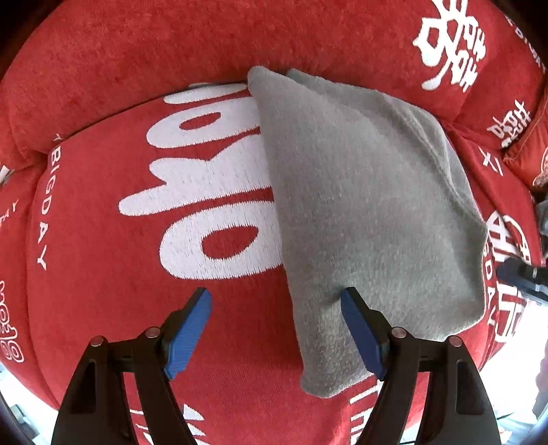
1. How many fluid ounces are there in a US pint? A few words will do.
16 US fluid ounces
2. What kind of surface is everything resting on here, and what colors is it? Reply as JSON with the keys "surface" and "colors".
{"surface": "cushioned fabric seat", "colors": ["red", "white"]}
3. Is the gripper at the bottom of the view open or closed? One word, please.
Open
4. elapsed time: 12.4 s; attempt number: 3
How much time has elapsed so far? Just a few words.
12.4 seconds
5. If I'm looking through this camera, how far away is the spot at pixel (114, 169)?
0.163 m
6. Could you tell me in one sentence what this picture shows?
A robot gripper with blue-tipped black fingers is poised over a soft grey piece of fabric lying on a padded red surface printed with white lettering.
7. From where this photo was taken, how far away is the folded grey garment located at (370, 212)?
0.133 m
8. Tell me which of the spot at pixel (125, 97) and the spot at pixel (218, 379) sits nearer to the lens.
The spot at pixel (218, 379)
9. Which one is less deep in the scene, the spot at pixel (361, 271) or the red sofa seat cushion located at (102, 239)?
The spot at pixel (361, 271)
